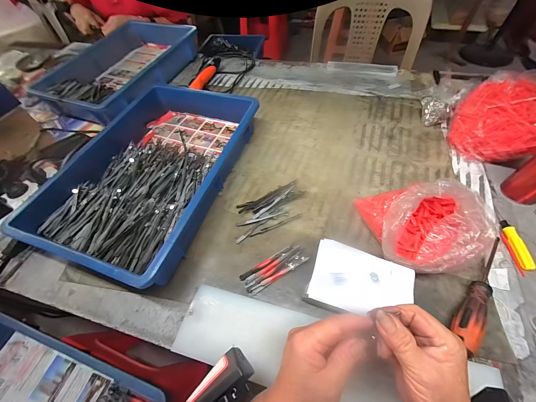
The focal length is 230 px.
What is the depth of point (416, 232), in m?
0.31
